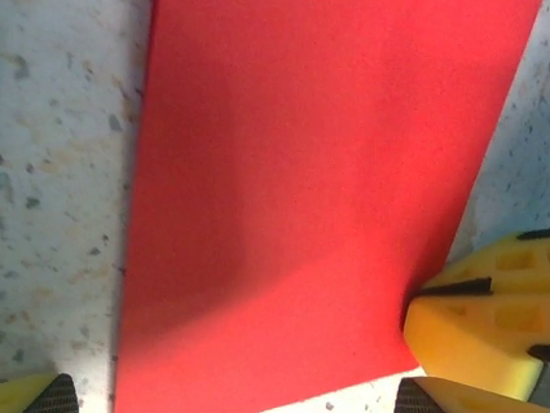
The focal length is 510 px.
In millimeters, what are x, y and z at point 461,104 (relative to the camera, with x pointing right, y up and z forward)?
(49, 27, 138)

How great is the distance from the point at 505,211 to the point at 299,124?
93 millimetres

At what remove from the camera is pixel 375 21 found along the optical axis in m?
0.112

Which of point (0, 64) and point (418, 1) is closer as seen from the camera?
point (0, 64)

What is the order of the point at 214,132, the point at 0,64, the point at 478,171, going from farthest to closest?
the point at 478,171 → the point at 214,132 → the point at 0,64

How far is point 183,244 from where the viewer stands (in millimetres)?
98

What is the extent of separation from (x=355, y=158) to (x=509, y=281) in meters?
0.058

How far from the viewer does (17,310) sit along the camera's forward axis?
83 millimetres

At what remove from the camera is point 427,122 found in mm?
131

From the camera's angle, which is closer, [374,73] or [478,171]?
[374,73]

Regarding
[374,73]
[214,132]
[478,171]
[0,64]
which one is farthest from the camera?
[478,171]

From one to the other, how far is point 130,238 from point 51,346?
2.4 cm

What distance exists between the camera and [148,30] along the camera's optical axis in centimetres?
8.4

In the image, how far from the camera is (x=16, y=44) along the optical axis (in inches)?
2.85

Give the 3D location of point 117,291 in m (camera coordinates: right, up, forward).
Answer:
(-0.030, -0.016, 0.093)

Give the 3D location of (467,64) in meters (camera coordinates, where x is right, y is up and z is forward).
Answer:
(0.049, 0.036, 0.134)

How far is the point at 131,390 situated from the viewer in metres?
0.100

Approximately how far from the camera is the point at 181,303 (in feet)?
0.335

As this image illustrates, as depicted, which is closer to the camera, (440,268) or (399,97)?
(399,97)

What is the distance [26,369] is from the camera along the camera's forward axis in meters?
0.086

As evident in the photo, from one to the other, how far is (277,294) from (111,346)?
4.0 centimetres

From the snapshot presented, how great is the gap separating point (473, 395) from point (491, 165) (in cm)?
9.1
